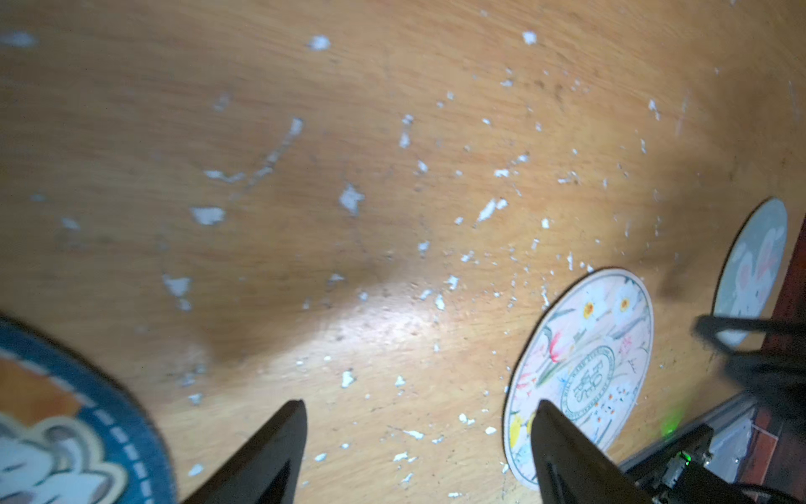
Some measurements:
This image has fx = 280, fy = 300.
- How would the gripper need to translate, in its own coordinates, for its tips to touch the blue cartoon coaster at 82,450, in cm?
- Left 10.8 cm, down 1.0 cm, back 0.6 cm.
